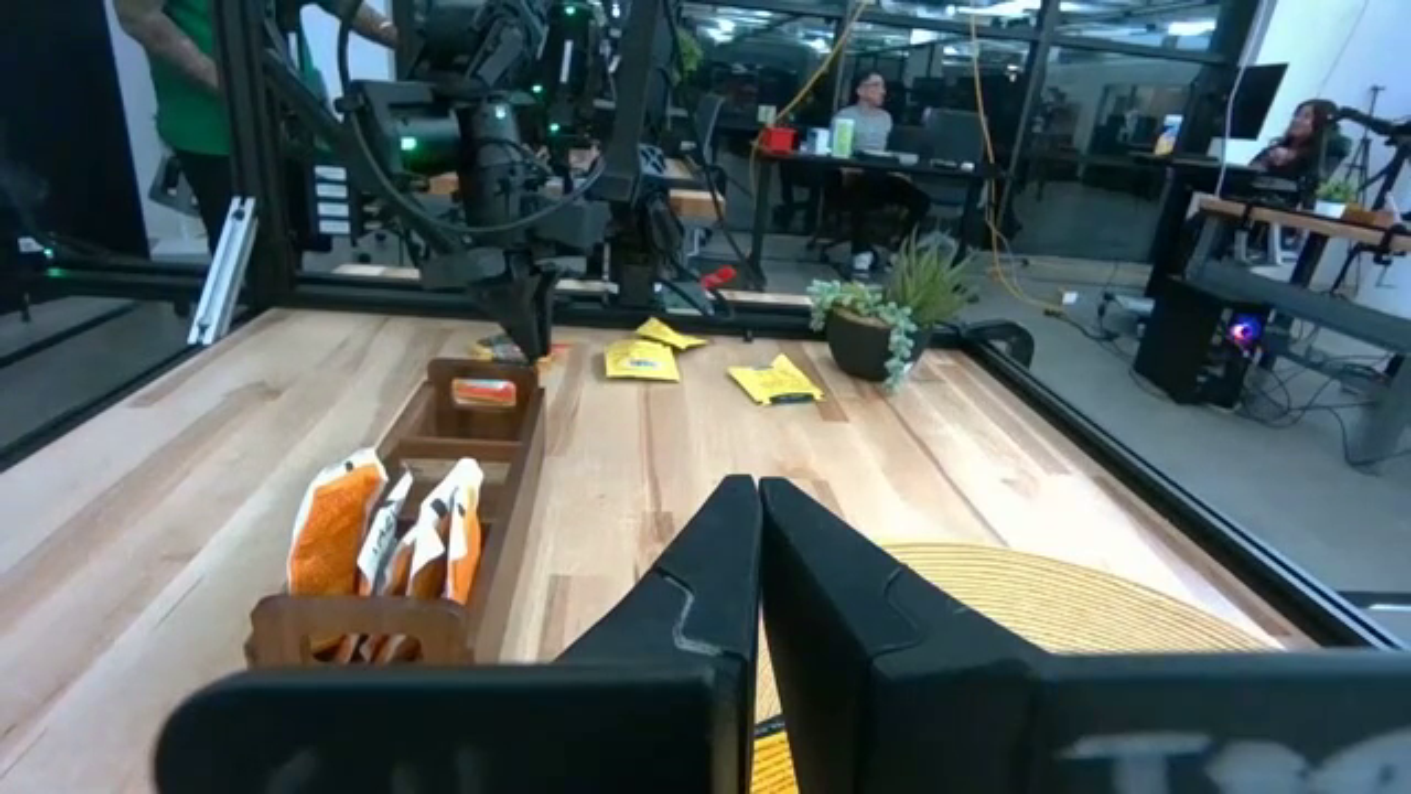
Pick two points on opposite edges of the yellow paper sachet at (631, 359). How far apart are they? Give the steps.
True span: about 6.2 cm
Endpoints: (604, 358), (673, 361)
Apparent span = sqrt((673 - 604)^2 + (361 - 358)^2) = 69 px
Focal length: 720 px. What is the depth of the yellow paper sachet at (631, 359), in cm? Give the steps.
Depth = focal length * true span / apparent span = 720 * 6.2 / 69 = 64.7 cm
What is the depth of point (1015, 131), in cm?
444.8
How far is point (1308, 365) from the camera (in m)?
3.198
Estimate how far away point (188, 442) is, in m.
0.463
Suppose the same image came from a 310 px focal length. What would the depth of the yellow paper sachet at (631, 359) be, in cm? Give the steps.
Depth = focal length * true span / apparent span = 310 * 6.2 / 69 = 27.9 cm
